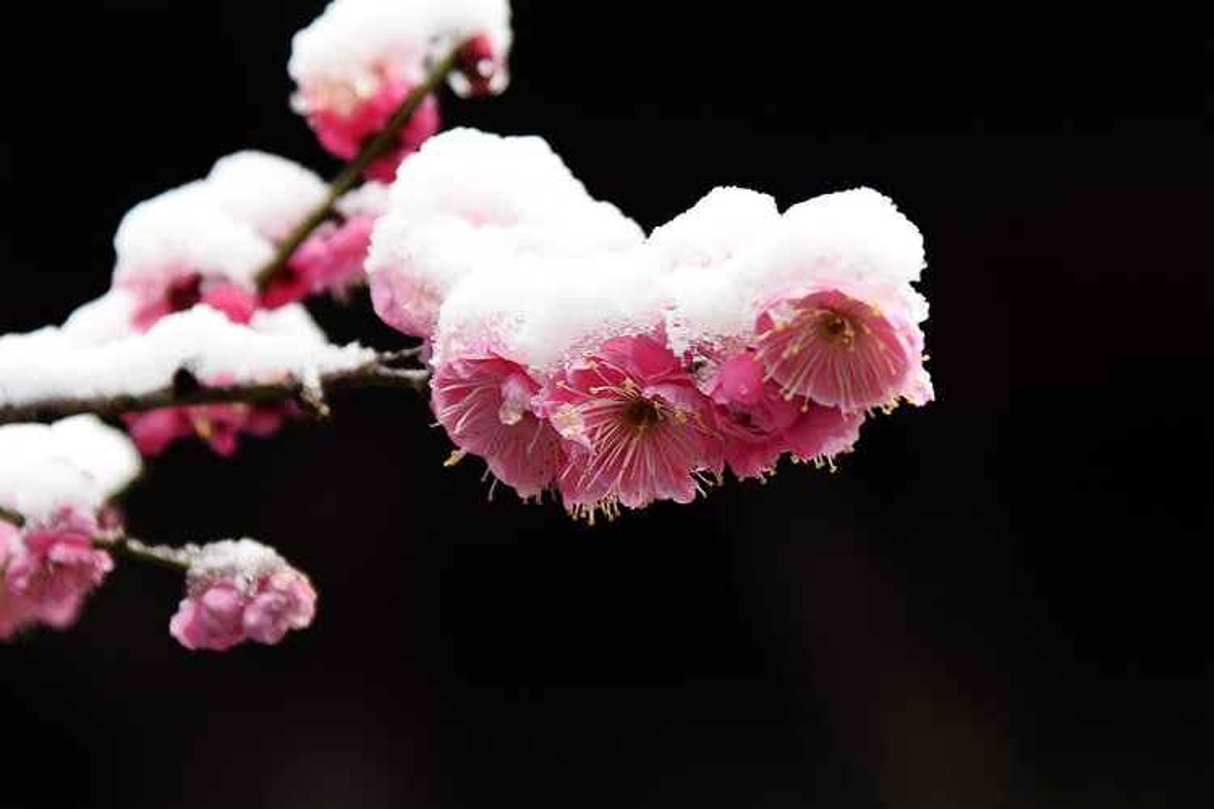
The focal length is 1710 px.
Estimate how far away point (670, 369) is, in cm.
22.7
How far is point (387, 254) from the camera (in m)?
0.259
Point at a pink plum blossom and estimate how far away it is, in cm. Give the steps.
Position in the image: (630, 427)
Edge pixels: (590, 351), (667, 499)
Size in the image = √((667 − 590)² + (499 − 351)²) = 167 px
True size ≈ 2.3 cm
Depth = focal length × true size / size in the image = 1710 × 2.3 / 167 = 23.6 cm
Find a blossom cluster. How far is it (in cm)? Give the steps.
Position in the image: (645, 324)
Edge pixels: (373, 285), (921, 363)
Size in the image = √((921 − 373)² + (363 − 285)²) = 554 px
True size ≈ 7.5 cm
Depth = focal length × true size / size in the image = 1710 × 7.5 / 554 = 23.1 cm
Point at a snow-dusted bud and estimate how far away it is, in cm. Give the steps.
Position in the image: (240, 596)
Edge pixels: (180, 605), (313, 589)
Size in the image = √((313 − 180)² + (605 − 589)²) = 134 px
True size ≈ 2.3 cm
Depth = focal length × true size / size in the image = 1710 × 2.3 / 134 = 29.4 cm
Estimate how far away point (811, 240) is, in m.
0.214
